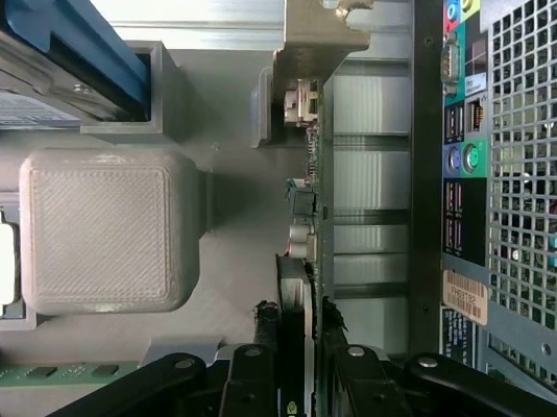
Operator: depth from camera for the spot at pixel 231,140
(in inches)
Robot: Roughly 8.2 inches
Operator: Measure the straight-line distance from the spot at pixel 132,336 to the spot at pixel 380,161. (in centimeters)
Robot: Roughly 15.8 centimeters
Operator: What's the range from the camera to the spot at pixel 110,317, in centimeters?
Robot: Roughly 21.0 centimeters
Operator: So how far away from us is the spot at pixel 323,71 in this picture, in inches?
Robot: Roughly 4.9 inches
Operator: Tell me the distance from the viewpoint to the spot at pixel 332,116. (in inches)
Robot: Roughly 8.4 inches
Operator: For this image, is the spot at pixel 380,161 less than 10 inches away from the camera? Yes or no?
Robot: Yes
